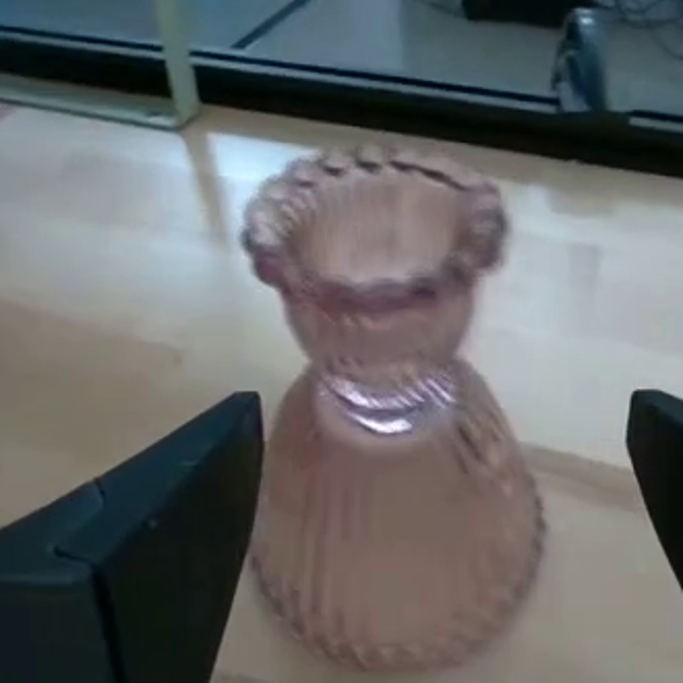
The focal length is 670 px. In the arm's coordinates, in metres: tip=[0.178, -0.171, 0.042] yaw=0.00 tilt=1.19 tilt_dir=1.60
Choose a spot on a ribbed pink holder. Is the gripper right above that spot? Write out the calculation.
Ribbed pink holder: pixel (398, 526)
Spot straight below the gripper: (463, 538)
Offset right in the image: about -0.013 m
Offset up in the image: about 0.000 m
Image right, in the arm's axes = (cos(yaw), sin(yaw)) = (cos(0.00), sin(0.00)) = (1.000, 0.000)
Image up, in the arm's axes = (-sin(yaw), cos(yaw)) = (0.000, 1.000)
Move = offset right * image right + offset up * image up = -0.013 * (1.000, 0.000) + 0.000 * (0.000, 1.000) = (-0.013, 0.000) m
New position = tip + move = (0.178, -0.171) + (-0.013, 0.000) = (0.165, -0.171) m
Length of the move = sqrt((-0.013)^2 + 0.000^2) = 0.013 m
Lined up (within 0.02 m)? 0.013 < 0.02, so yes
